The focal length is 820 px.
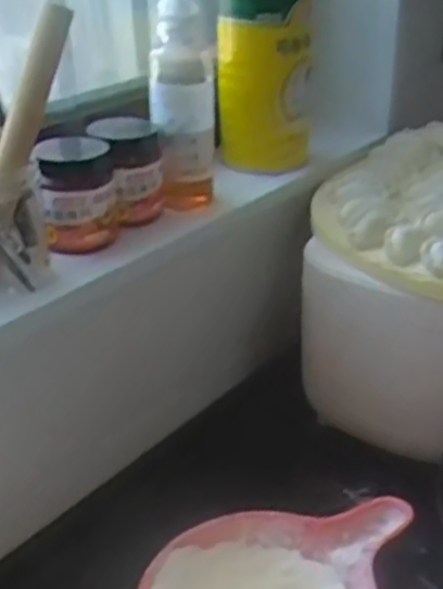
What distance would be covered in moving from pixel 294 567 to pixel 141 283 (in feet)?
1.101

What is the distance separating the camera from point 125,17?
1068 mm

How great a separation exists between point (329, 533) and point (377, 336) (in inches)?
8.18

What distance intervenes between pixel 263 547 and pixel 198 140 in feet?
1.272

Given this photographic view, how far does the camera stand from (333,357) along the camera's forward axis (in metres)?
0.828

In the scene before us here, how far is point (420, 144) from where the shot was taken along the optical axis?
95.3 cm

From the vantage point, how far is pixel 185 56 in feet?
2.546

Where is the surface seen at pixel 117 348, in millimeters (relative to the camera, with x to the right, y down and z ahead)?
(-109, 58, 866)

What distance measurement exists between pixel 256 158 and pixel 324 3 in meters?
0.229

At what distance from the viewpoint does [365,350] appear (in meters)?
0.793

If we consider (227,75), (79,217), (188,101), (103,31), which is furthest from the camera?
(103,31)

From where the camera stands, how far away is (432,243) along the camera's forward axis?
2.260 feet

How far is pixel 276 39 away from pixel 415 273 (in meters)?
0.316

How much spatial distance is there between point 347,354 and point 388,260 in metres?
0.138

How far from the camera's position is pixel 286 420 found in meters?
0.857

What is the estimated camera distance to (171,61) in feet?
2.521

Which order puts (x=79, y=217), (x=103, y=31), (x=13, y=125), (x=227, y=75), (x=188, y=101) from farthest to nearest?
(x=103, y=31) → (x=227, y=75) → (x=188, y=101) → (x=79, y=217) → (x=13, y=125)

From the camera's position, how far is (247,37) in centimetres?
87.4

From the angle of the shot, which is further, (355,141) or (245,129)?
(355,141)

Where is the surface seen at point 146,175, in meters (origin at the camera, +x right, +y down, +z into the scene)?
(-0.069, -0.108, 0.765)

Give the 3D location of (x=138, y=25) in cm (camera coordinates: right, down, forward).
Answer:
(-10.3, -33.2, 105.5)

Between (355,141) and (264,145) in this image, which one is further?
(355,141)

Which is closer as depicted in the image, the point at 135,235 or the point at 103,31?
the point at 135,235
